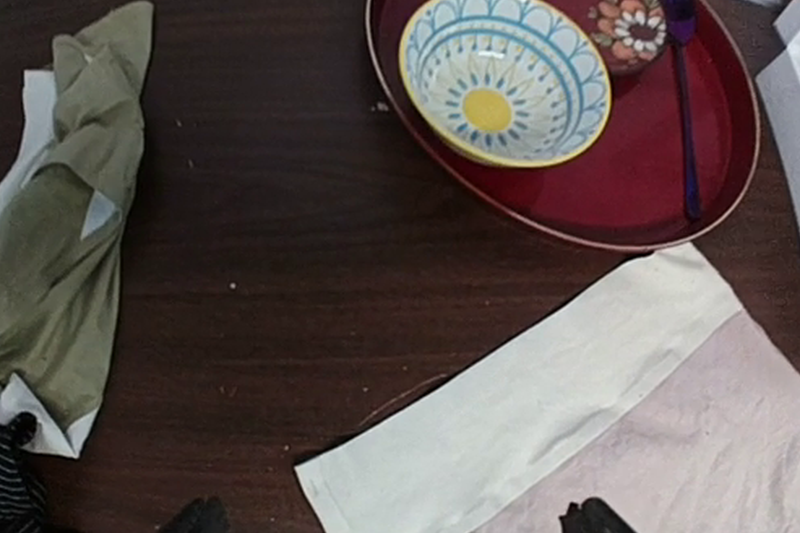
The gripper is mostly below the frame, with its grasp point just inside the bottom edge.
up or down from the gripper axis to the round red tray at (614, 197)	Down.
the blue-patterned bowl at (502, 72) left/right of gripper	Right.
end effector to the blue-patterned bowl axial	287 millimetres.
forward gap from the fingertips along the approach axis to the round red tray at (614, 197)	257 millimetres.
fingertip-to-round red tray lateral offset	Right: 141 millimetres.
